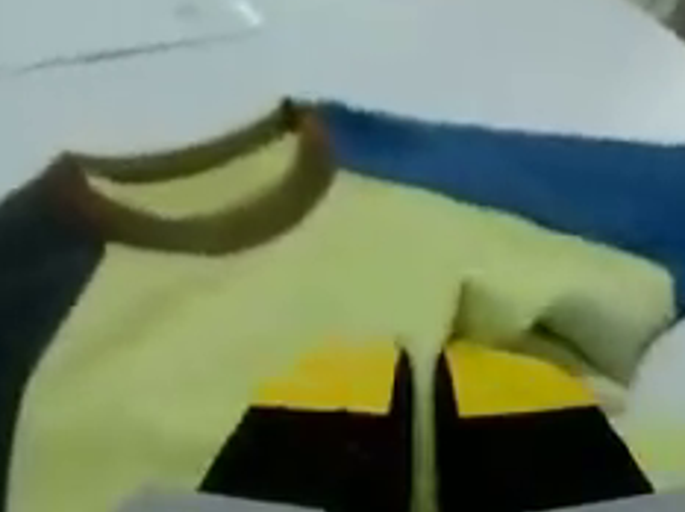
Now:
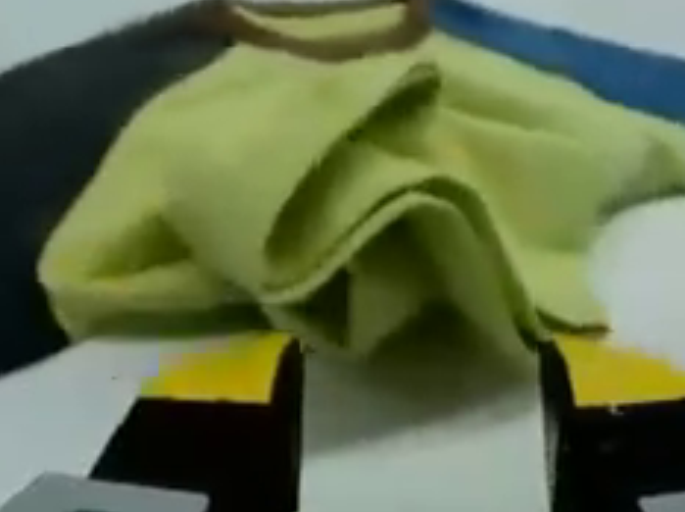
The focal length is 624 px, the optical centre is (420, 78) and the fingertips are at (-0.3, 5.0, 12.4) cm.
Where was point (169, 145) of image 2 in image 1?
[88, 442]
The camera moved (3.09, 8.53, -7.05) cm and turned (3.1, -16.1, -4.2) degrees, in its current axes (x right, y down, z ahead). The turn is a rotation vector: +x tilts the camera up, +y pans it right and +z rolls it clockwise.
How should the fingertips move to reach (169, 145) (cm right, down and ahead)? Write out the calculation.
Same point in image 1: (88, 442)
Lens distortion: too large to triangulate
Estimated depth ~ 22.6 cm
Right of the camera ~ -9.7 cm
Down from the camera ~ 2.6 cm
From the fingertips = (right, down, depth) - fingertips = (-9.7, 2.6, 22.6) - (-0.3, 5.0, 12.4) = (-9.4, -2.4, 10.2) cm
Would closing now pinch that exact spot? no
